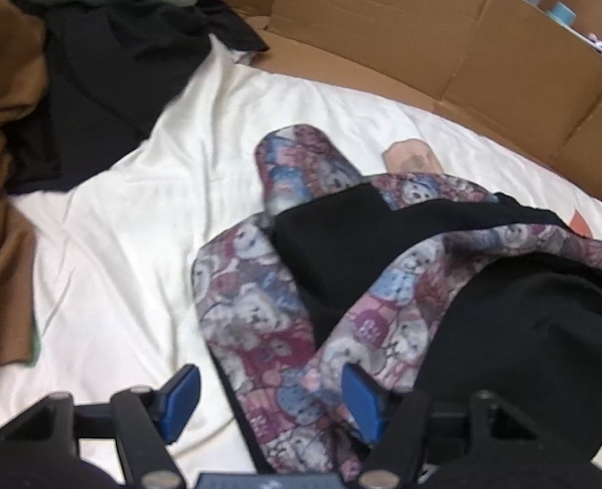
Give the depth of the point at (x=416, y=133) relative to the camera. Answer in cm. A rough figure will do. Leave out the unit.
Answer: 39
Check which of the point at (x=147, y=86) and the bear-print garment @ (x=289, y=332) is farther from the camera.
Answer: point at (x=147, y=86)
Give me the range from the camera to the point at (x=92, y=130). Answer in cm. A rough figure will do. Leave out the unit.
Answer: 26
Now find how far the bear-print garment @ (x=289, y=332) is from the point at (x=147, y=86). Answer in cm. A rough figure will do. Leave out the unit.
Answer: 24
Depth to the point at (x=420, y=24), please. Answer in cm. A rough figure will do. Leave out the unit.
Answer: 44
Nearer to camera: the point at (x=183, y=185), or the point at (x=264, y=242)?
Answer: point at (x=264, y=242)
